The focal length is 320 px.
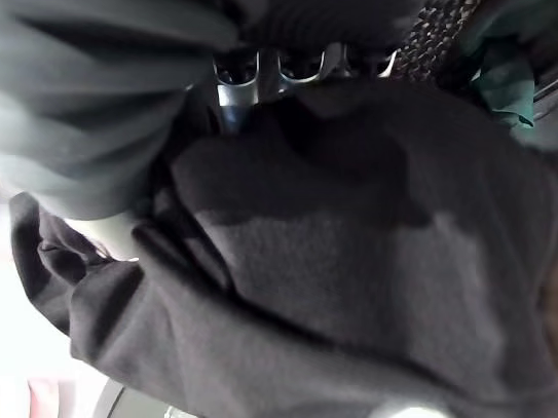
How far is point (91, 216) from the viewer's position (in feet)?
0.24

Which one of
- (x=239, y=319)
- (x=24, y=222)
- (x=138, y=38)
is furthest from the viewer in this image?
(x=24, y=222)

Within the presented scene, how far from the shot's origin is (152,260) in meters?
0.08

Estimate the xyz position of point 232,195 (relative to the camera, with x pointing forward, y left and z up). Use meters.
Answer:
(0.076, 0.011, 0.003)

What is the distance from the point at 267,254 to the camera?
0.07m

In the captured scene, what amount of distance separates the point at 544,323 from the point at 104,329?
0.420ft

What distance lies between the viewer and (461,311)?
72 mm

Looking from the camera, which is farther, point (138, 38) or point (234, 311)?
point (234, 311)

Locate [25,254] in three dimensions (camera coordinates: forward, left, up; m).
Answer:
(0.132, 0.108, -0.019)

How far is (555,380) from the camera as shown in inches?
3.02

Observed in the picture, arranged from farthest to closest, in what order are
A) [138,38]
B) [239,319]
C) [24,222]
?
1. [24,222]
2. [239,319]
3. [138,38]

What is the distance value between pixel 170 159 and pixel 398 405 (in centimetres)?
7.7

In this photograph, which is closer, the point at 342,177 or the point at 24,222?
the point at 342,177

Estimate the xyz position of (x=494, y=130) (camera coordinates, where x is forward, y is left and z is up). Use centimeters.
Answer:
(8.7, -5.5, 2.0)

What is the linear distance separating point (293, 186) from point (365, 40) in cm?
3.9

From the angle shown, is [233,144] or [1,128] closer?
[1,128]

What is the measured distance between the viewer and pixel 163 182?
8.0 centimetres

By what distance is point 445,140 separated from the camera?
0.08 m

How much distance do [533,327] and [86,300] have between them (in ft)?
0.41

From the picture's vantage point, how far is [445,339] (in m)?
0.07

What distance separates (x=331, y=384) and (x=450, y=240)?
0.138 feet

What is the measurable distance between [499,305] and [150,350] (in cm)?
9.2

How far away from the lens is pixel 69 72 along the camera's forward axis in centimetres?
5.1
